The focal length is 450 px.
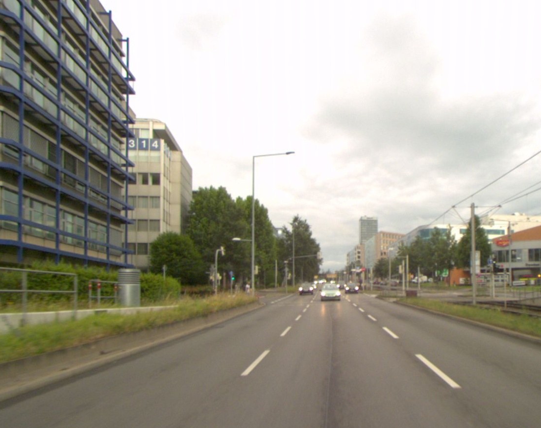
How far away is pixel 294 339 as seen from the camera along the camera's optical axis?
1330 centimetres

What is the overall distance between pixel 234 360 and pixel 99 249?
28236 mm

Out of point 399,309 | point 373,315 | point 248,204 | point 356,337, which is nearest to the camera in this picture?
point 356,337

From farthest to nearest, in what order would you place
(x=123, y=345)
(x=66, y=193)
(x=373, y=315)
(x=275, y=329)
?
1. (x=66, y=193)
2. (x=373, y=315)
3. (x=275, y=329)
4. (x=123, y=345)

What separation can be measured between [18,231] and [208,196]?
50.2 meters

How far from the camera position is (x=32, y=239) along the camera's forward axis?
2751 centimetres

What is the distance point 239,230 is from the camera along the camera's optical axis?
67.2 metres

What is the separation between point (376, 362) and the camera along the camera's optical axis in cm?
870

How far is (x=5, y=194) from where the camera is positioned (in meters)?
26.7

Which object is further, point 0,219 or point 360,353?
point 0,219

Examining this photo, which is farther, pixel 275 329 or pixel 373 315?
pixel 373 315

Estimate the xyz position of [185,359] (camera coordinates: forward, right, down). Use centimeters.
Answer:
(1050, -193, 344)

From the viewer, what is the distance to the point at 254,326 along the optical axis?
59.4 feet

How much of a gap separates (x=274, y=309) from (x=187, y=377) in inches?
808

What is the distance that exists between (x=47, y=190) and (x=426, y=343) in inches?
1009

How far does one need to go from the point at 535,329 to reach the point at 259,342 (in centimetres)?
793

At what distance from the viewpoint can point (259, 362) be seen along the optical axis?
9.48 metres

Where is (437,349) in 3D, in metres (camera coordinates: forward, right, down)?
(9.98, 4.07, 3.24)

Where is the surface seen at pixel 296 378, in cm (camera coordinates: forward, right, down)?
(771, 48, 296)

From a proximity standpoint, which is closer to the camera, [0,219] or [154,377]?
[154,377]

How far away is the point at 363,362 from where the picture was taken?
8821 mm

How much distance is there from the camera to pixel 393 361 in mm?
8773

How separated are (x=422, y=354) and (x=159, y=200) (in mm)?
61222
